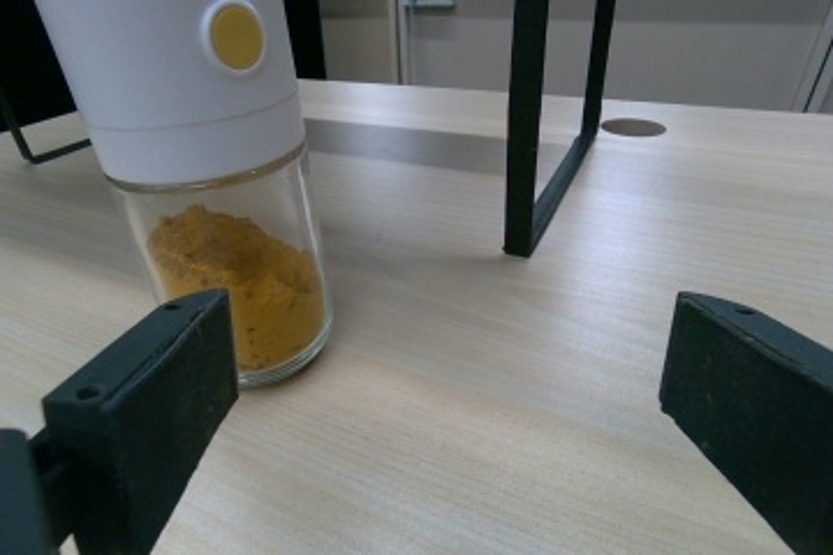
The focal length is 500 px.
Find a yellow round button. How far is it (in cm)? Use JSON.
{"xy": [234, 28], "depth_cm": 15.4}
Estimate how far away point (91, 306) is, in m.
0.288
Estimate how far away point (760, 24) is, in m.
1.038
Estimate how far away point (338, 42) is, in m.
1.595
